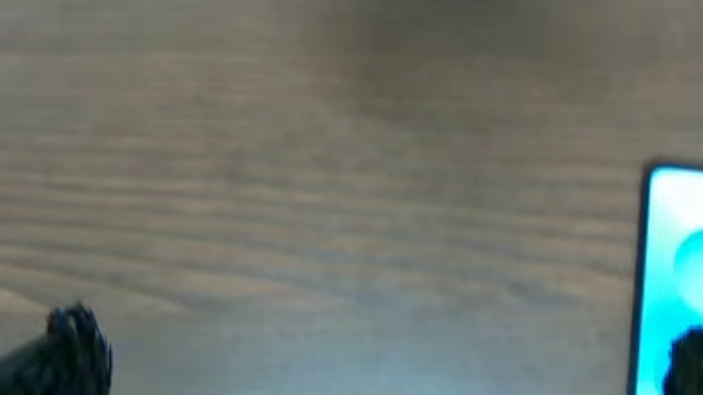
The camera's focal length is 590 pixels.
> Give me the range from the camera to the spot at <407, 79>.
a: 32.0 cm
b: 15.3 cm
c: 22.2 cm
a: 32.0 cm
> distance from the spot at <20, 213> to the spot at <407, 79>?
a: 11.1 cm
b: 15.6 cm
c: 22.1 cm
c: 22.1 cm
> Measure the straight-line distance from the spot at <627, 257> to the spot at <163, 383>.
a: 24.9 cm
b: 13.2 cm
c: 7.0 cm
a: 24.9 cm
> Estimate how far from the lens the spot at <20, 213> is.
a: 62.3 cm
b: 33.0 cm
b: 33.0 cm
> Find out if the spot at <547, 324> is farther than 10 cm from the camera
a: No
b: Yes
b: Yes
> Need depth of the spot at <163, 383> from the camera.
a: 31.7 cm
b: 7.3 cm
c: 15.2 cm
a: 31.7 cm
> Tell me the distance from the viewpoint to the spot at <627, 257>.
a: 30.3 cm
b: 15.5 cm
a: 30.3 cm
